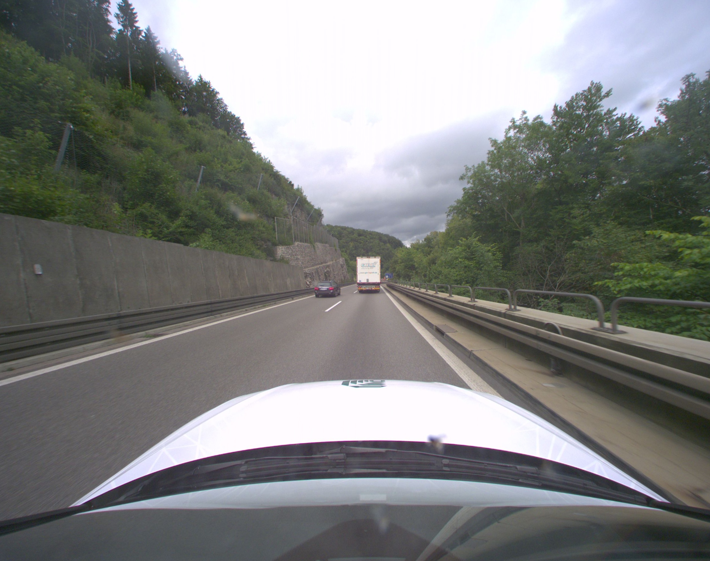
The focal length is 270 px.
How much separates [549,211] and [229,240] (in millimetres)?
27461

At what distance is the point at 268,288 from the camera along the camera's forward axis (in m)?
18.7

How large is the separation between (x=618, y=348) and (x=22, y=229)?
34.9ft

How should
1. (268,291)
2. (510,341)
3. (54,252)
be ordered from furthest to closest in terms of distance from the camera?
1. (268,291)
2. (54,252)
3. (510,341)

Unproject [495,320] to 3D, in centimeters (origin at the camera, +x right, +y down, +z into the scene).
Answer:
(262, 79, 515)

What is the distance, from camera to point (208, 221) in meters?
19.7

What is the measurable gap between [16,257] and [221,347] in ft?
15.1

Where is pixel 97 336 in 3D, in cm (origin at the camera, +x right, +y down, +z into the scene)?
(-645, 140, 653)

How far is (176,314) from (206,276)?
286 cm

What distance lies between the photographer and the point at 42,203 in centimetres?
752

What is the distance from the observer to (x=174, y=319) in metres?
9.05

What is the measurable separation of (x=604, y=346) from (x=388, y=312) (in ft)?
30.4

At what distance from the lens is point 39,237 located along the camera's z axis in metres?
6.09

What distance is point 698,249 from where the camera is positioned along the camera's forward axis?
6.47 meters

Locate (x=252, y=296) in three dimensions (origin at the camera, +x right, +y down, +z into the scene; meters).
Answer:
(-6.05, 0.97, 14.97)

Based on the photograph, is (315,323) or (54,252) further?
(315,323)

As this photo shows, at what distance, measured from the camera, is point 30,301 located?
5.78m

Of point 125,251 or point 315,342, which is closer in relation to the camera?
point 315,342

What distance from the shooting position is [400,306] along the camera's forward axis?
47.2 feet

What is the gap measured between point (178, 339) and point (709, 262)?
14.1 meters

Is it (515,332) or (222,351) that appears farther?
(222,351)

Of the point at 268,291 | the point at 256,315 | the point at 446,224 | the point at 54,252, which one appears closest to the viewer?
the point at 54,252

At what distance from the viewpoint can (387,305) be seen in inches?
595
